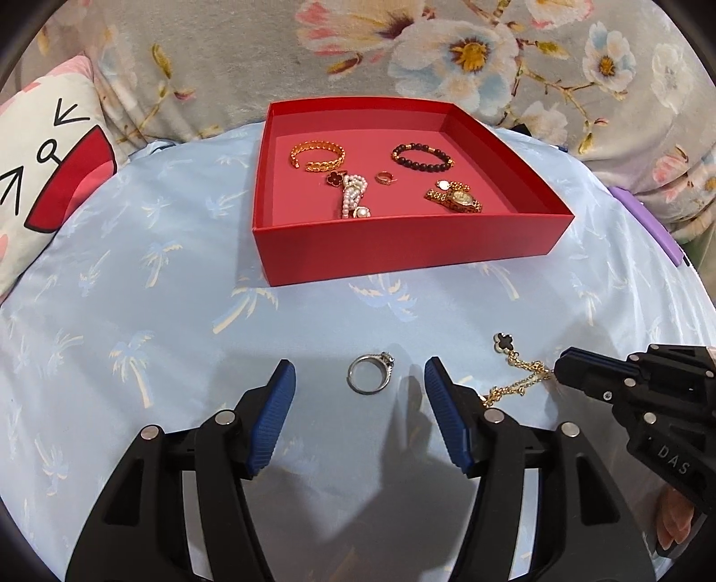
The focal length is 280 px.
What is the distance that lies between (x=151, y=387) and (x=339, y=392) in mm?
108

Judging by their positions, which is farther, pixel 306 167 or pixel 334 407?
pixel 306 167

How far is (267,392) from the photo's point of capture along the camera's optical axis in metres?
0.090

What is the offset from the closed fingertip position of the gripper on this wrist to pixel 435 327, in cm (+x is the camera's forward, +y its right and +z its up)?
(2.4, 4.5, 1.3)

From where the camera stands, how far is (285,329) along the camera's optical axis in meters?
0.149

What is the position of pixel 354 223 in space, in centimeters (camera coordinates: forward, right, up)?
(14.0, -0.2, 3.5)

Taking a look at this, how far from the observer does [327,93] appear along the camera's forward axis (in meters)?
0.354

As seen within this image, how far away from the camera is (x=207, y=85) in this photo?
29.1cm

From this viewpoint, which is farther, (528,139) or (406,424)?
(528,139)

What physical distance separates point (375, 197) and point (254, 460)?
218 millimetres

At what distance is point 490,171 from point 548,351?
217 mm

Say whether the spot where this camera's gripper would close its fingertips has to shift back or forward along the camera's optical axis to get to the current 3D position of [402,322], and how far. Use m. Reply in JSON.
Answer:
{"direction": "forward", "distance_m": 0.026}

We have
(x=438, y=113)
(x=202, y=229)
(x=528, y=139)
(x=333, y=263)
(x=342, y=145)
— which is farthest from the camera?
(x=528, y=139)

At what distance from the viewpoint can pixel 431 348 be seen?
146 millimetres

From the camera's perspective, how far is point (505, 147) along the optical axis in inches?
9.19

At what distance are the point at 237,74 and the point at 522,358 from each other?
48.9cm

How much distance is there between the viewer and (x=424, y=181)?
254 mm

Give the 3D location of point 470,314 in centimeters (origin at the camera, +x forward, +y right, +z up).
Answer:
(16.2, 7.0, -1.5)

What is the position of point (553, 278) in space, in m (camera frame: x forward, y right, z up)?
(0.190, 0.165, 0.010)

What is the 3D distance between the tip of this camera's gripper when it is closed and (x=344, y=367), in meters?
0.010

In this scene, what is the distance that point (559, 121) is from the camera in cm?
36.0

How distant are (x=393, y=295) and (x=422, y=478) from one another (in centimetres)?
10.7

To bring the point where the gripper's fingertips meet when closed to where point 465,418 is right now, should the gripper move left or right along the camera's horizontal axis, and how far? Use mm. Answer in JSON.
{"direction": "right", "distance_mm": 33}

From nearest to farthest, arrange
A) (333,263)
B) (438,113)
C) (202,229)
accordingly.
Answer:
(333,263), (202,229), (438,113)

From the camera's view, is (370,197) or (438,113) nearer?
(370,197)

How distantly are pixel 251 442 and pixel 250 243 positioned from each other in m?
0.158

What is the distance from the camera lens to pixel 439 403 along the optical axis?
0.094 metres
